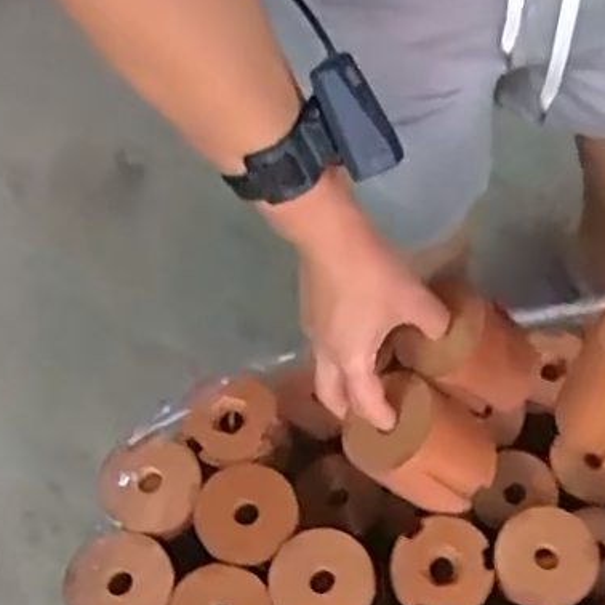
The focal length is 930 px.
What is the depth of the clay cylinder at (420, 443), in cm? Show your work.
Endpoints: (347, 418), (470, 505)
Real span ≈ 11.2 cm
Span in pixels = √((470 - 347)² + (505 - 418)²) = 151 px
Depth = focal length × real span / span in pixels = 930 × 11.2 / 151 = 69.0 cm
